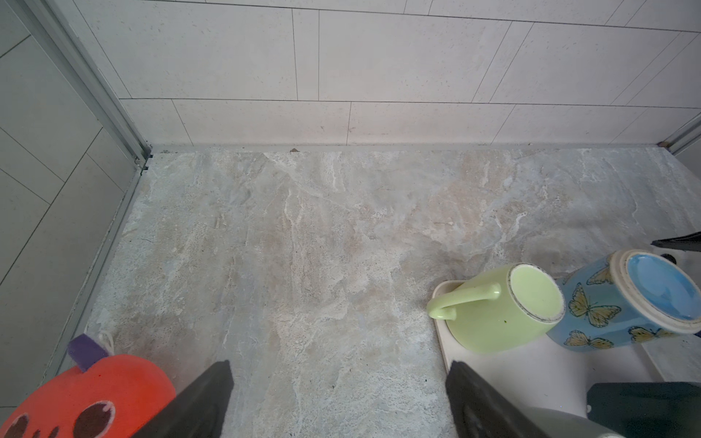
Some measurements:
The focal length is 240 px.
If detections are sorted by top-left-origin y in ascending order, which comes first, the green mug at <504, 307> or the orange pumpkin sponge at <87, 398>?
=> the green mug
If a hand at the photo's centre retreats from the orange pumpkin sponge at <87, 398>, does it go left or right?
=> right
If your eyes travel down the frame, which of the orange pumpkin sponge at <87, 398> or the green mug at <504, 307> is the final one they meet?
=> the orange pumpkin sponge
To avoid crossing, the arm entering from the image's right edge should take which object, the green mug at <504, 307> or the orange pumpkin sponge at <87, 398>?
=> the green mug
Relative to the green mug at <504, 307>, does the gripper go toward or away from it when sliding slightly right in the camera's view?
=> toward
